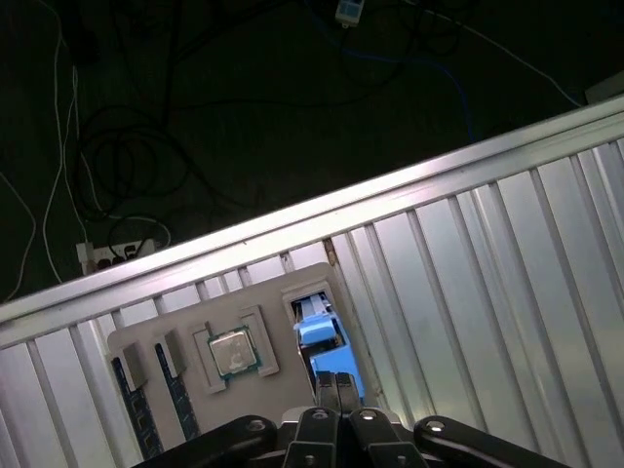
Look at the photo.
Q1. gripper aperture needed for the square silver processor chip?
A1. Around 1.3 inches, I'd say.

